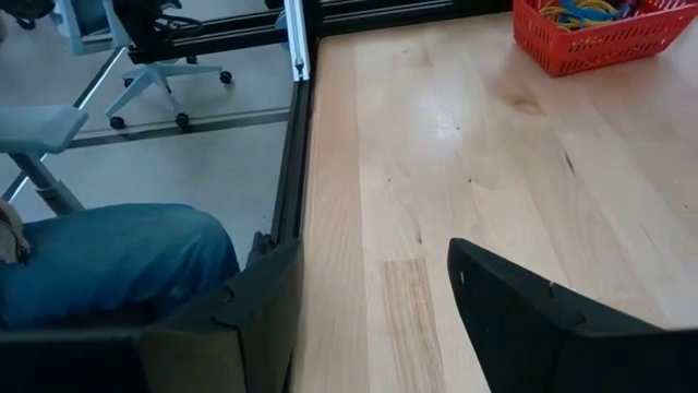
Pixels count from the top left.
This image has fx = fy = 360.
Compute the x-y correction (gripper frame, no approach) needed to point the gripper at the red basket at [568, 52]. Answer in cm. right by 21.1 centimeters / up by 6.5 centimeters
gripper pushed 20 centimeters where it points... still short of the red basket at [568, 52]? yes
